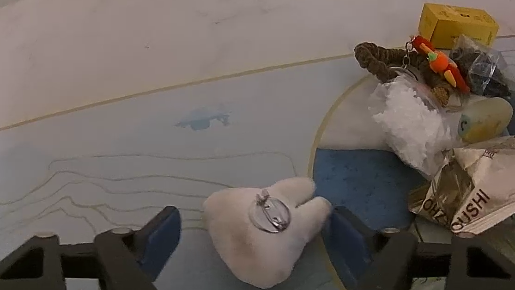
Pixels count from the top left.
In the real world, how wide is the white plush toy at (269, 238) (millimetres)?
39 millimetres
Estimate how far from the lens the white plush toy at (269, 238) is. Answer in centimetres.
12.9 centimetres
